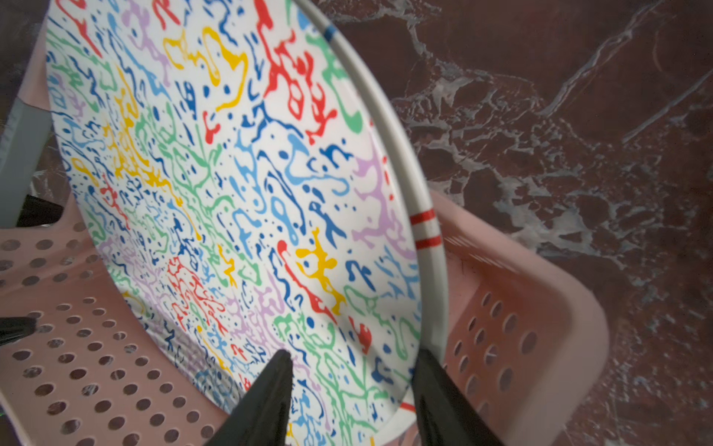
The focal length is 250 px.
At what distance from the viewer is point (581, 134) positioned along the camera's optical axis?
143mm

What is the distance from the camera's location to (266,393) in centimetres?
7.2

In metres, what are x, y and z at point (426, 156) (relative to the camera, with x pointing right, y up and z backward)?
(0.050, 0.039, -0.165)

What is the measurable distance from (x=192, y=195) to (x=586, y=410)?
243 millimetres

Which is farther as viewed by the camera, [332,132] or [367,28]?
[367,28]

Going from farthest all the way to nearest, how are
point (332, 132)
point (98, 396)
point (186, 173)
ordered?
point (98, 396)
point (186, 173)
point (332, 132)

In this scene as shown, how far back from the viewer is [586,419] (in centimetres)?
13.9

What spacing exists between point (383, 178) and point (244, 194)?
67 millimetres

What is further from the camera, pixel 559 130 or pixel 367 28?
pixel 367 28

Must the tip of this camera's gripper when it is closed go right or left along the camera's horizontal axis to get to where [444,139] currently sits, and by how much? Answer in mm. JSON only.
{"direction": "right", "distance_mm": 61}

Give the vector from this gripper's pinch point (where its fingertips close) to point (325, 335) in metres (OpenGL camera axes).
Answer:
(-0.011, 0.004, -0.012)

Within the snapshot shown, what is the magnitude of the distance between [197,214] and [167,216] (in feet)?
0.118

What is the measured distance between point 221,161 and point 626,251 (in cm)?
21.1

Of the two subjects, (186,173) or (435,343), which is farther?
(186,173)

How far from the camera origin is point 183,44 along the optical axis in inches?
3.58

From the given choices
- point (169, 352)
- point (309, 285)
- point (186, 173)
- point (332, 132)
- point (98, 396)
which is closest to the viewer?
point (332, 132)

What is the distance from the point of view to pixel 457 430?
0.060m

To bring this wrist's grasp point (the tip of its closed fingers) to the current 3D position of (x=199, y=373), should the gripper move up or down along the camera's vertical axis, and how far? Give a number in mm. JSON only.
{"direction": "down", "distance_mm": 61}

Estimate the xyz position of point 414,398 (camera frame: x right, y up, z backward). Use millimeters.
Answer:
(23, -59, -89)

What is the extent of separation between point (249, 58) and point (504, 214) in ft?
0.499

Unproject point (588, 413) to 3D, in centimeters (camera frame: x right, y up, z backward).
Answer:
(13.2, -10.1, -13.9)

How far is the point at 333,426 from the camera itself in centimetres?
12.6

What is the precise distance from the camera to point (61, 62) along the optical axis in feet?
0.458

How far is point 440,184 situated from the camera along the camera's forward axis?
163 millimetres

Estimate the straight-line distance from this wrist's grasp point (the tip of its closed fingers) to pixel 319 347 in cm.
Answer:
2.3

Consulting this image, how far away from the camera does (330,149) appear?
0.074 metres

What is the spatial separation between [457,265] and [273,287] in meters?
0.112
